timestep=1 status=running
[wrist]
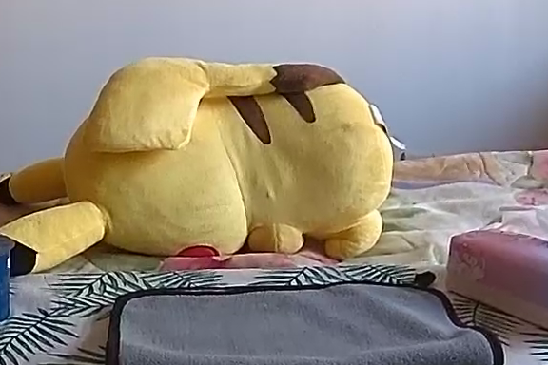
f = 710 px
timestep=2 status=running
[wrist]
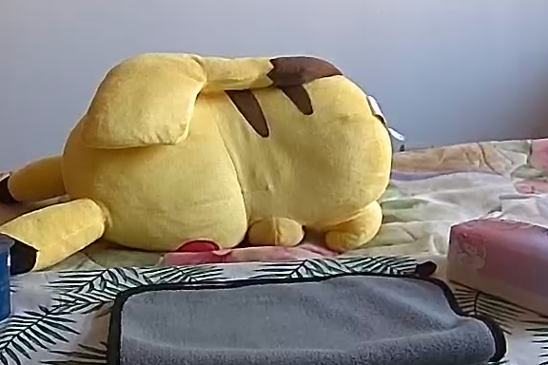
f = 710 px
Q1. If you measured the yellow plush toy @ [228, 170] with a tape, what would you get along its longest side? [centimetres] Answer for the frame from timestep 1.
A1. 46.0 centimetres

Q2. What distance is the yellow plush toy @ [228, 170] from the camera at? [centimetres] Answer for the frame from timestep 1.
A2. 77.4 centimetres

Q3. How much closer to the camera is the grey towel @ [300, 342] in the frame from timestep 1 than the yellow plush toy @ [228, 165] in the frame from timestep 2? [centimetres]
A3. 24.0 centimetres

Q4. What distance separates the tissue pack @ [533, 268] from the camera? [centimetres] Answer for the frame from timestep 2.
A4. 56.7 centimetres

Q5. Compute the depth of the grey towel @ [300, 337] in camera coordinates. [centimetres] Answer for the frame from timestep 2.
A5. 52.4 centimetres

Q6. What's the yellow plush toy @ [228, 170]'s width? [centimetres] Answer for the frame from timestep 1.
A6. 21.9 centimetres

